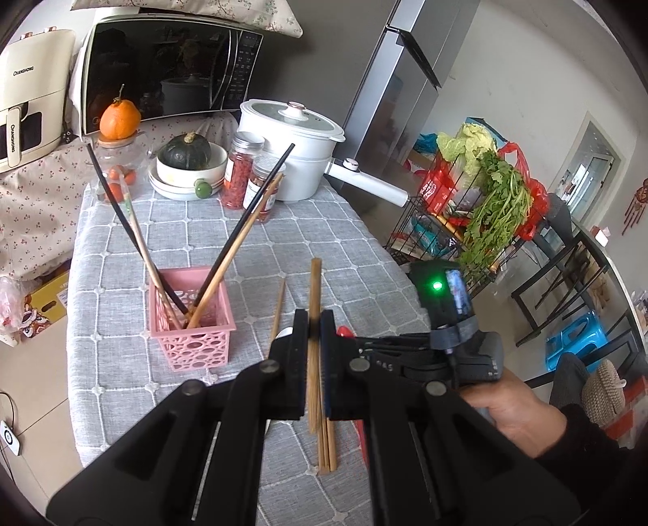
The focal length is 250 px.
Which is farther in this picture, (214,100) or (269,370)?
(214,100)

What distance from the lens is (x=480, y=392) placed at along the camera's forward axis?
0.13m

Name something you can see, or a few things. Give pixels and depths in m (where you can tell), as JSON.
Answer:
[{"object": "grey checked tablecloth", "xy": [283, 226], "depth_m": 0.483}, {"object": "single wooden chopstick", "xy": [314, 292]}]

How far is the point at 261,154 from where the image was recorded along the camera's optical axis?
41.8cm

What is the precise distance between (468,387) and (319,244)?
374 millimetres

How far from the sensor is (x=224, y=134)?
67.0 centimetres

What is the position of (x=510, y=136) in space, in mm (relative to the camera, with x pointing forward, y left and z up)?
(1770, -2075, 1246)

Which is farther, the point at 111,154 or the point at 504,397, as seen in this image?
the point at 111,154

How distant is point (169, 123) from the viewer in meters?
0.49

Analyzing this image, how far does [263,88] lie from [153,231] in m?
0.68

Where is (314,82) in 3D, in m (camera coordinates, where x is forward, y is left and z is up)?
(0.636, -0.006, 0.531)

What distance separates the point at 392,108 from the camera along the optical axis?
667mm

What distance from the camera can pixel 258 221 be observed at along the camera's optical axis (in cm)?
47.0

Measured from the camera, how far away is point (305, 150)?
17.65 inches

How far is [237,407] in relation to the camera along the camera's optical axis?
0.06m

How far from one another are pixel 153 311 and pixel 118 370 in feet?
0.40

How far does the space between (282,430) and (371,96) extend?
74.7cm

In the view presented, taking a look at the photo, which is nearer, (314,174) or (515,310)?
(314,174)
